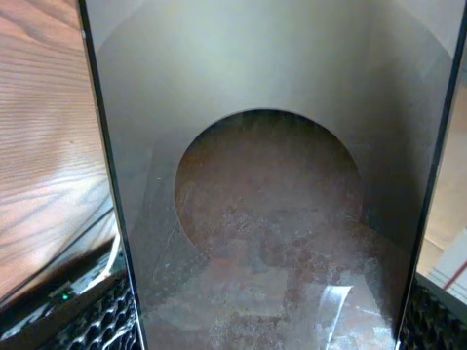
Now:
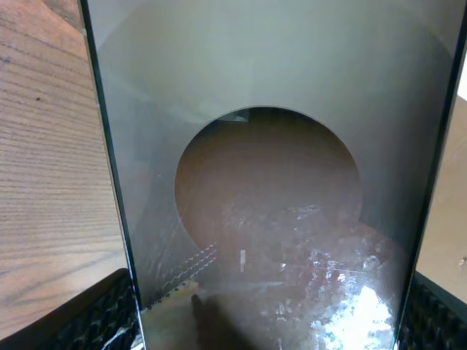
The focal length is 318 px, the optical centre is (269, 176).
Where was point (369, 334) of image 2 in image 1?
moved
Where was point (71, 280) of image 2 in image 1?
[30, 223]
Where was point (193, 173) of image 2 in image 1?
moved
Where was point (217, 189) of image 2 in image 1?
moved
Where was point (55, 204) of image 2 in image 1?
[3, 158]
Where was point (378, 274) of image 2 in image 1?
moved
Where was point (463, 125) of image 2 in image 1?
hidden
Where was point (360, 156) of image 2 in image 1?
moved
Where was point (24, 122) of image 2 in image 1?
out of view
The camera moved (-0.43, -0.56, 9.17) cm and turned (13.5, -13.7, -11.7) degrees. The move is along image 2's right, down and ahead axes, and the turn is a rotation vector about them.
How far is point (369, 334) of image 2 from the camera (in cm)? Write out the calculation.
Same point in image 1: it moved, so can't triangulate
Estimated depth ≈ 9.0 cm
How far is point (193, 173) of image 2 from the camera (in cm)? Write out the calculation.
Same point in image 1: it moved, so can't triangulate
Estimated depth ≈ 7.3 cm
